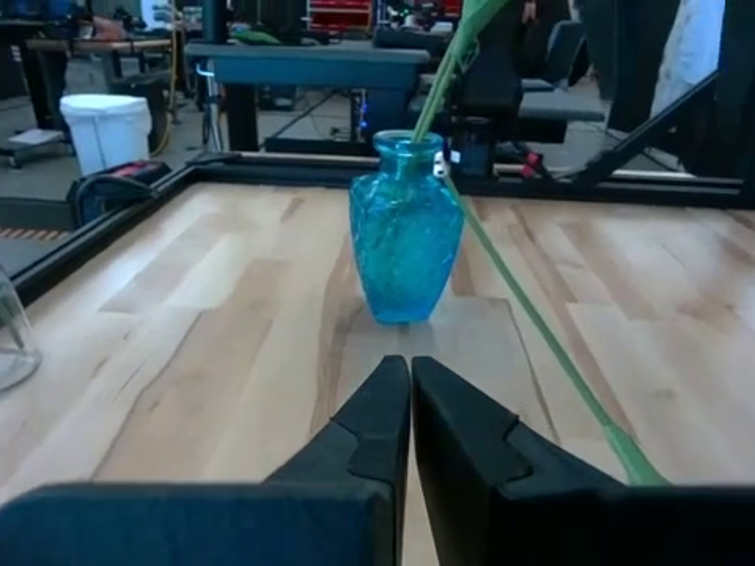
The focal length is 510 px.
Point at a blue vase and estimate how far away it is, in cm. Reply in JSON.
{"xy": [406, 225], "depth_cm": 30.2}
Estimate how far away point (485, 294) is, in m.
0.411
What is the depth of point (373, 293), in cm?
33.4
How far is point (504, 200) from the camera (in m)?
0.633
